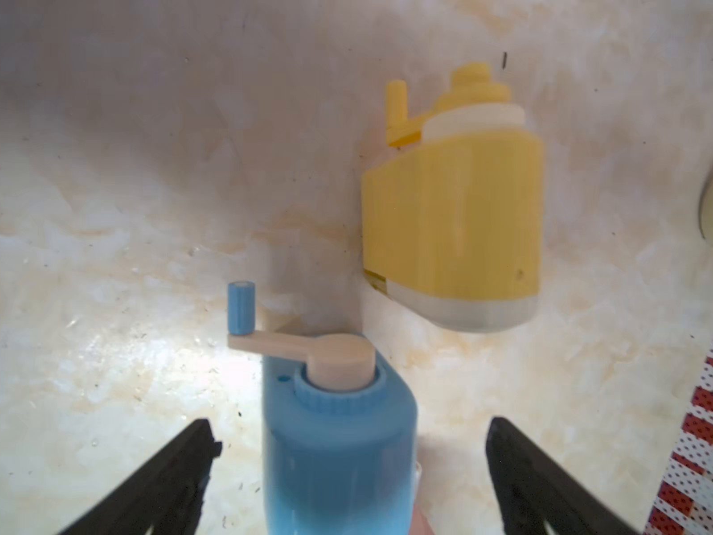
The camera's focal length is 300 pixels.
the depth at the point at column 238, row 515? 17.1 centimeters
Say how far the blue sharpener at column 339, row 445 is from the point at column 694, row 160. 35.5 centimeters
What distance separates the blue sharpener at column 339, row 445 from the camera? 8.9 centimeters
